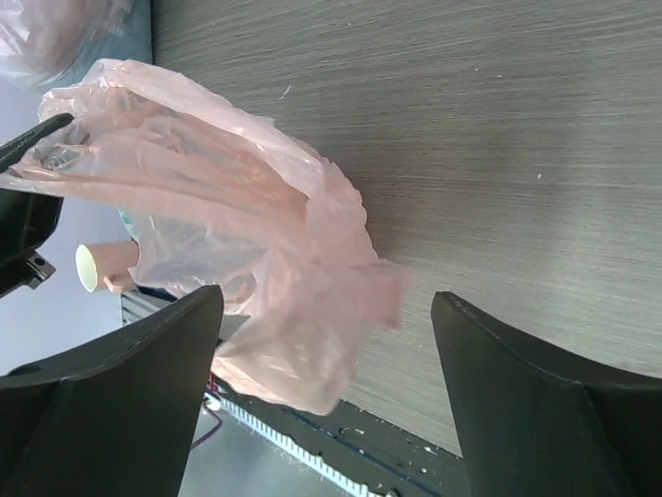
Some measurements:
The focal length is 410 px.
<question>Need depth of pixel (441,235) from the camera. Give it in cm. Number only.</question>
<answer>39.6</answer>
<question>Range to the bag at (301,291)? Give it in cm. Number only.</question>
<answer>23.7</answer>
<question>Ranking pixel (86,217) and pixel (451,264) by distance from the camera, which comes out farther?</question>
<answer>pixel (86,217)</answer>
<question>What distance is pixel (494,264) from the camera at? Give it in cm. Number only.</question>
<answer>36.7</answer>
<question>I'm trying to figure out if pixel (564,84) or pixel (250,76) is closer to the camera. Which?</question>
<answer>pixel (564,84)</answer>
